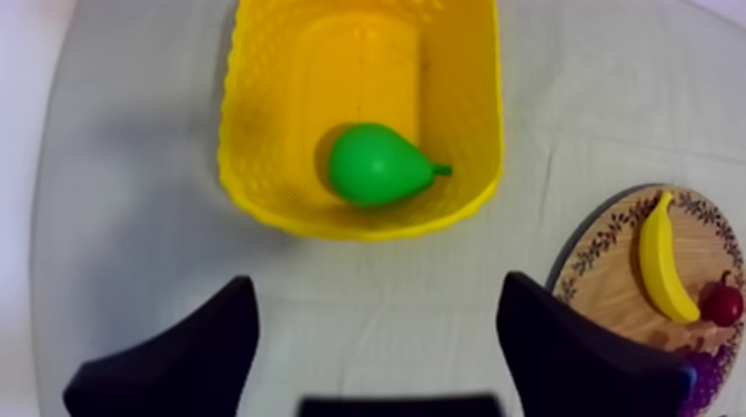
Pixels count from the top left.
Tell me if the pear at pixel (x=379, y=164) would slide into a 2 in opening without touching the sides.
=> nope
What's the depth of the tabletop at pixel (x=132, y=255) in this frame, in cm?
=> around 37.1 cm
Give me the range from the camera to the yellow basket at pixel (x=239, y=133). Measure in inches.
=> around 11.1 in
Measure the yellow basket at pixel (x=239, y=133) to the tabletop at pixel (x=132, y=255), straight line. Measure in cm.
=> around 19.4 cm
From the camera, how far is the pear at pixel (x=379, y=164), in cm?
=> around 32.9 cm
